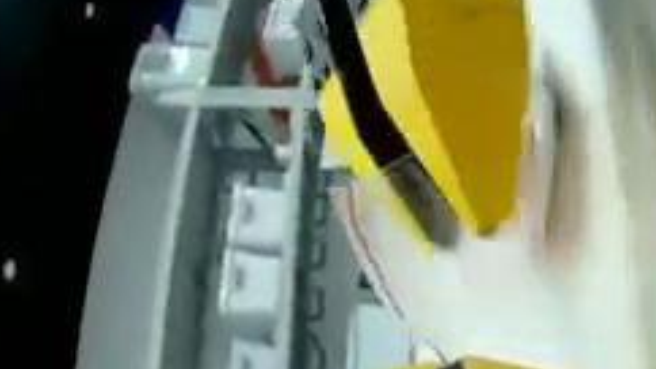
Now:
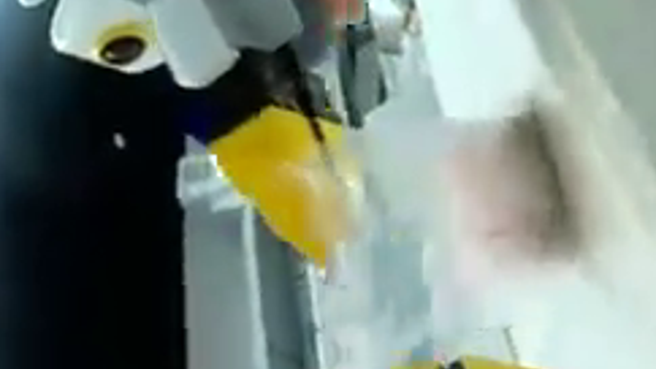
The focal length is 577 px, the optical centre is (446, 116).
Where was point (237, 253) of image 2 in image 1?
[171, 150]
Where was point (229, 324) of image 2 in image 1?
[144, 217]
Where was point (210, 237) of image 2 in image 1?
[149, 127]
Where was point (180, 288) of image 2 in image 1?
[107, 170]
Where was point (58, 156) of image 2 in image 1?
[27, 8]
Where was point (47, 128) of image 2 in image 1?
out of view
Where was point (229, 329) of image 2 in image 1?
[142, 223]
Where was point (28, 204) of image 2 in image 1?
out of view
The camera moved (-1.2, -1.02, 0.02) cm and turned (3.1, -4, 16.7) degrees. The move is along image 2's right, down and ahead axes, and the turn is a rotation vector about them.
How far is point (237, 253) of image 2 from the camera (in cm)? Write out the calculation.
Match in image 1: (171, 150)
Lens distortion: too large to triangulate
Depth ≈ 320.6 cm
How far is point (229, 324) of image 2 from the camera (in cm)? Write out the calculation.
Match in image 1: (144, 217)
Lens distortion: too large to triangulate
Depth ≈ 298.6 cm
